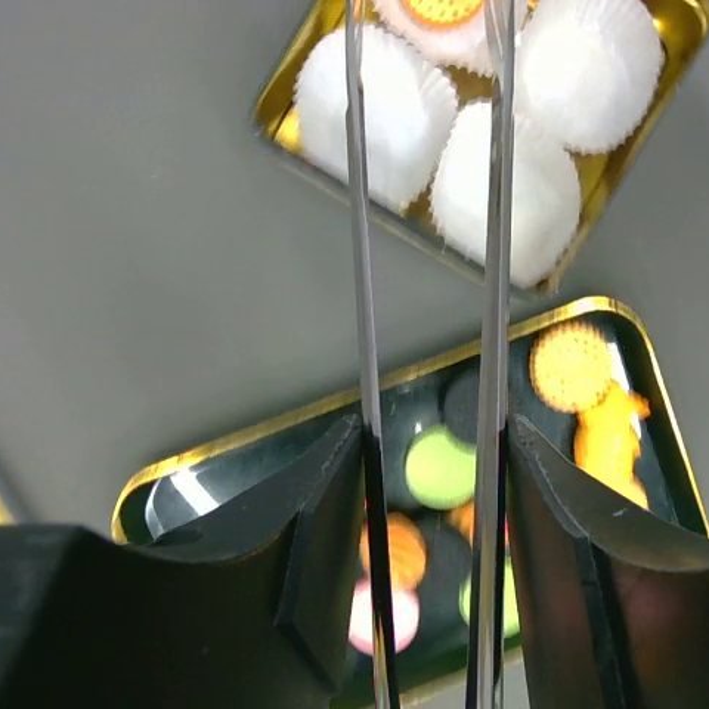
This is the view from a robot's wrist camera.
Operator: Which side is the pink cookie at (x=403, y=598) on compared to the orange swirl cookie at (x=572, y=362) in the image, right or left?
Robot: Left.
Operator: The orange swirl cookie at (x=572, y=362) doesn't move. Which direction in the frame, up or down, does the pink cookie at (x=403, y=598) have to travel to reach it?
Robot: Up.
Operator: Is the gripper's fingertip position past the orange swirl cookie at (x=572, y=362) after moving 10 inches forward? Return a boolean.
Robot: True
